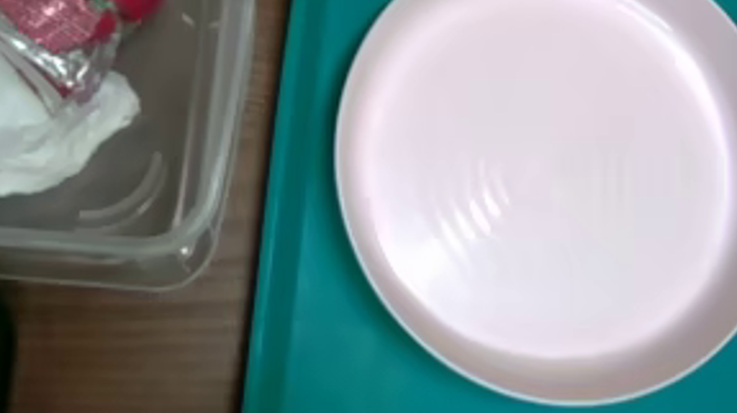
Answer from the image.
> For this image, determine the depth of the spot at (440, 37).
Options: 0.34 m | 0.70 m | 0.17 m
0.34 m
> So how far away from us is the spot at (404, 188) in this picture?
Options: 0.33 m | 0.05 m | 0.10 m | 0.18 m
0.33 m
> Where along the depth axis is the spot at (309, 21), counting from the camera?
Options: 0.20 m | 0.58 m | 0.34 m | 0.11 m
0.34 m
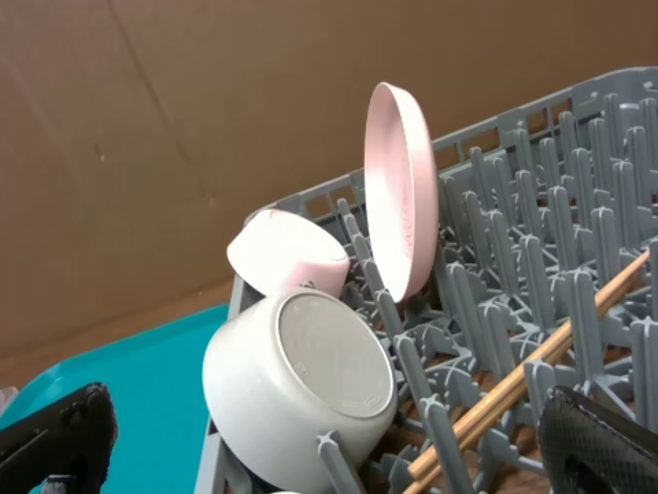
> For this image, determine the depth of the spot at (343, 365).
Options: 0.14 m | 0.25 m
0.25 m
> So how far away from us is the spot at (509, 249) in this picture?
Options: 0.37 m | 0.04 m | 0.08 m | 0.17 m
0.37 m
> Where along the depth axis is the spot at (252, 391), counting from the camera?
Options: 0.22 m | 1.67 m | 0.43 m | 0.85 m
0.22 m
